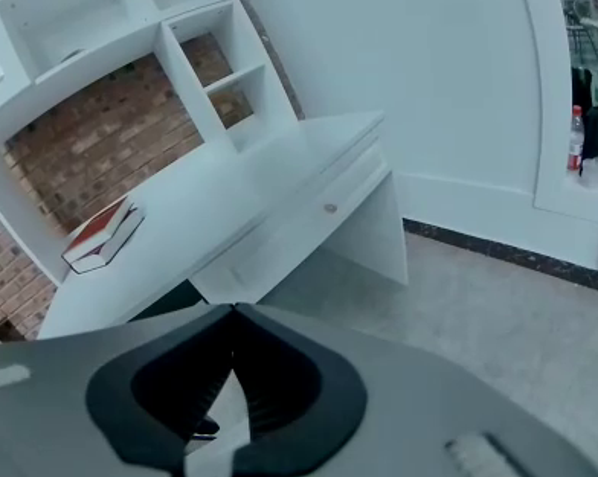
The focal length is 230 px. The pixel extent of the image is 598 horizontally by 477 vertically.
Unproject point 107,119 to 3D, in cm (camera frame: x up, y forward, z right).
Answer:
(42.5, 57.7, -69.4)

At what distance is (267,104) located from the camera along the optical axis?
0.794 m

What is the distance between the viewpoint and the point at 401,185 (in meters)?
1.075

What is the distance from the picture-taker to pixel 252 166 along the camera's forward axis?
59.9 cm

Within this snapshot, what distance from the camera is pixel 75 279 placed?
447 mm

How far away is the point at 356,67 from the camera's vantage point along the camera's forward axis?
2.525 ft

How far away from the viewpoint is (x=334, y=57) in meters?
0.781

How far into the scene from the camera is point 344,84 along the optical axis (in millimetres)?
864

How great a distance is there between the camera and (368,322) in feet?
3.339

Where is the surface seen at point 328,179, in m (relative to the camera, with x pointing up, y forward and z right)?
(0.126, 0.495, 0.067)

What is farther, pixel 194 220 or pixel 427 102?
pixel 427 102

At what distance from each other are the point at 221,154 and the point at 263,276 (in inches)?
19.56

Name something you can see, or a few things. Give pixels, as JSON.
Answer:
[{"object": "room floor", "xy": [505, 323]}]

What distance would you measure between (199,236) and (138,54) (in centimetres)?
71.3

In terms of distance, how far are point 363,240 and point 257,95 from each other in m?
0.765

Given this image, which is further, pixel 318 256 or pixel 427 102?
pixel 318 256

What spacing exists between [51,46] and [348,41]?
1102 mm
